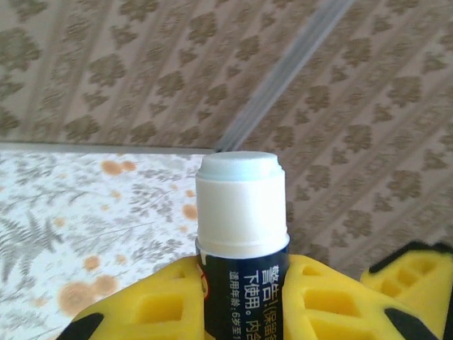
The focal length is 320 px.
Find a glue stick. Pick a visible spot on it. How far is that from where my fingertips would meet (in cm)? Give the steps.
Where the fingertips would meet: at (243, 275), depth ≈ 9.4 cm
Glue stick: at (243, 240), depth ≈ 7.4 cm
Forward = object depth - fingertip depth = 7.4 - 9.4 = -2.0 cm
Right of the fingertips ≈ 0.0 cm
Down from the fingertips ≈ -1.5 cm
Straight-line distance = √(forward² + right² + down²) = √((-2.0)² + 0.0² + (-1.5)²) = 2.5 cm
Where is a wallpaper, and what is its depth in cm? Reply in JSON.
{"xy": [379, 132], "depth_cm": 68.9}
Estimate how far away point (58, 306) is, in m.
0.393
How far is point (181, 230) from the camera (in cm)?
60.7
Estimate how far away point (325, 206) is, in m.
0.765
